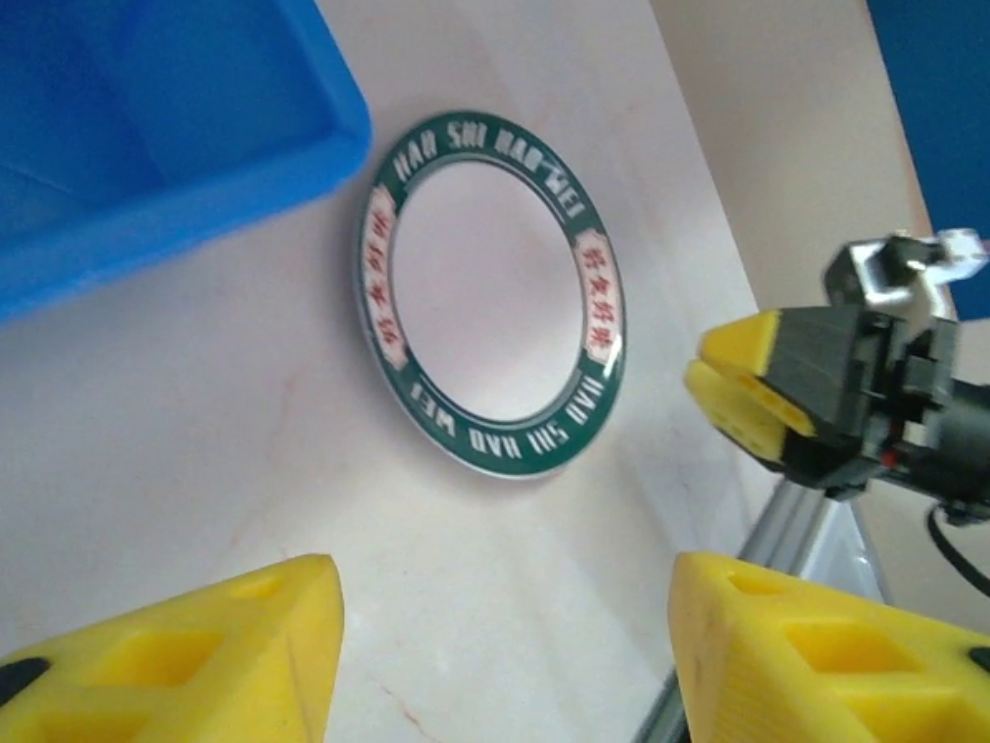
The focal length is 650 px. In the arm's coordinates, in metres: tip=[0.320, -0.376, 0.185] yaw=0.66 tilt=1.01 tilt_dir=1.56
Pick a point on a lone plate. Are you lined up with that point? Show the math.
Lone plate: pixel (494, 295)
Going straight down, the gripper lands at: (148, 556)
Offset right in the picture ≈ 0.143 m
Offset up in the picture ≈ 0.121 m
Picture right, in the arm's axes = (cos(yaw), sin(yaw)) = (cos(0.66), sin(0.66)) = (0.790, 0.613)
Picture up, in the arm's axes = (-sin(yaw), cos(yaw)) = (-0.613, 0.790)
Move = offset right × picture right + offset up × picture up = 0.143 × (0.790, 0.613) + 0.121 × (-0.613, 0.790) = (0.039, 0.183) m
New position = tip + move = (0.320, -0.376) + (0.039, 0.183) = (0.359, -0.193) m
Length of the move = √(0.039² + 0.183²) = 0.187 m
Lined up (within 0.02 m)? 0.187 ≥ 0.02, so no
